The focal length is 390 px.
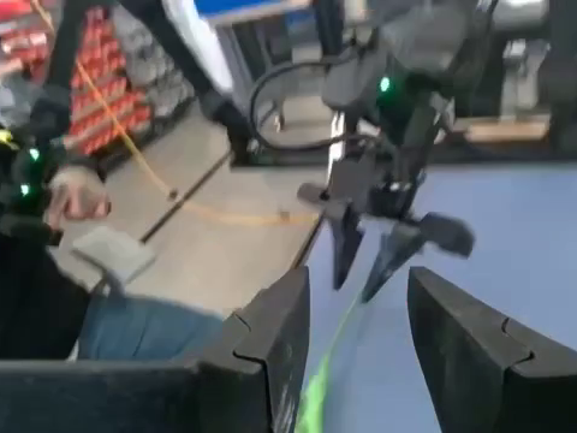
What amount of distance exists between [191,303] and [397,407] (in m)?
1.624

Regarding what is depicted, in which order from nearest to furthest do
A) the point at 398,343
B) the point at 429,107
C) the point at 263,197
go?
the point at 429,107
the point at 398,343
the point at 263,197

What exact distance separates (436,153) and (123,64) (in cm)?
374.6

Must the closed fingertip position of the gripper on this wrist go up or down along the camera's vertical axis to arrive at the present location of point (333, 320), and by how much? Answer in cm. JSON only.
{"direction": "down", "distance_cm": 10.5}

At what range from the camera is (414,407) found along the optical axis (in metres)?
0.351

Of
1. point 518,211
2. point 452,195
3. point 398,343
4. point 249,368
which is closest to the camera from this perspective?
point 249,368

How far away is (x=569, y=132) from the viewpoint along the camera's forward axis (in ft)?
1.880

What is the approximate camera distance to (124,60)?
3724 millimetres

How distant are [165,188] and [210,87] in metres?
2.276

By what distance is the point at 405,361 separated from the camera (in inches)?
15.39

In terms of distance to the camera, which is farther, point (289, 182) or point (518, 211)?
point (289, 182)

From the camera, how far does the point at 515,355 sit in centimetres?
5.7

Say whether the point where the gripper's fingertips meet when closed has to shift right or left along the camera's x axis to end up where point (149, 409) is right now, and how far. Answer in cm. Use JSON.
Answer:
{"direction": "left", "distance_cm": 3.3}

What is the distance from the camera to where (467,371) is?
6.7cm

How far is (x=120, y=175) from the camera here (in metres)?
3.407

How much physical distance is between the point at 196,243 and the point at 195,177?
870mm

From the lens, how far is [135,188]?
309.7 centimetres

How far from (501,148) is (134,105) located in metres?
3.787

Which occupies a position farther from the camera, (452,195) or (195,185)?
(195,185)

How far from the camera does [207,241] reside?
2.257 meters

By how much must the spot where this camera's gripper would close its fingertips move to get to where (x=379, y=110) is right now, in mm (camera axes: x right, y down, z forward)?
(59, -111, 224)

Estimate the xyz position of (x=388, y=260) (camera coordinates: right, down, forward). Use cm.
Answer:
(9.6, 4.2, 36.4)

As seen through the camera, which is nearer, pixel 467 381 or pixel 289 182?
pixel 467 381

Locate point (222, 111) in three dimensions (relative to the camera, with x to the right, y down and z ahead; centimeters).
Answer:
(-13.2, -21.5, 81.0)

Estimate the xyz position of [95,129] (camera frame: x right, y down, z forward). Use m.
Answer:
(-1.670, -0.759, 3.530)

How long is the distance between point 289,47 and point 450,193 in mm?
2764

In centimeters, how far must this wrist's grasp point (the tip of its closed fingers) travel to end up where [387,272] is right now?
27.2
